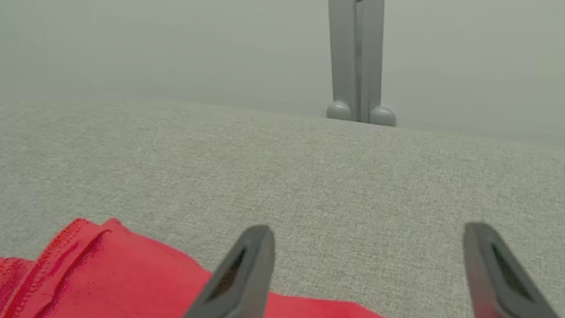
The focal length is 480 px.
Need the farther of point <100, 144> and point <524, 234> from the camera.

Point <100, 144>

Compared with point <286, 126>, is point <27, 314> farther from the camera?

No

nearer the camera? point <153, 169> or point <209, 250>

Point <209, 250>

Tell me if point <350, 59> is beyond 40 cm from the camera.

Yes

